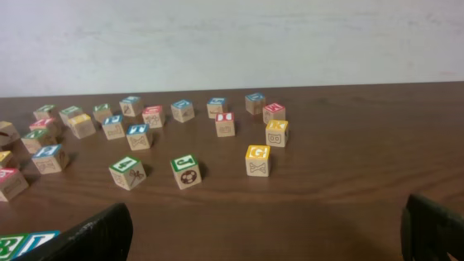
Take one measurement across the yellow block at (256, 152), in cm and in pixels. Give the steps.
True span ≈ 2.9 cm
Endpoints: (247, 152), (269, 152)
Span in pixels = 269 - 247 = 22 px
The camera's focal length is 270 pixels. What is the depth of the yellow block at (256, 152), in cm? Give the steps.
Depth = focal length · true span / span in pixels = 270 · 2.9 / 22 = 35.6 cm
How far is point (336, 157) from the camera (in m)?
0.391
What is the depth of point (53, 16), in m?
0.562
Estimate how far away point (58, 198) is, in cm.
34.8
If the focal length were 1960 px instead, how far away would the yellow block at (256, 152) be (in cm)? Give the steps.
Depth = focal length · true span / span in pixels = 1960 · 2.9 / 22 = 258.4 cm
